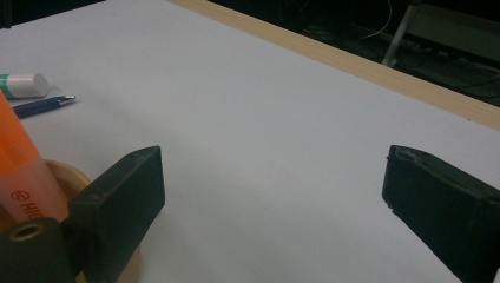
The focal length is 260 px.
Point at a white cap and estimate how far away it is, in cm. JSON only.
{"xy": [26, 85], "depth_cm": 26.9}
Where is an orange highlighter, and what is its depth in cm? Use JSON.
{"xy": [32, 196], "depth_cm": 12.6}
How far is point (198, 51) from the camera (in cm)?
37.0
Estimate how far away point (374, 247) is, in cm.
18.9
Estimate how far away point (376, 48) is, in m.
1.59
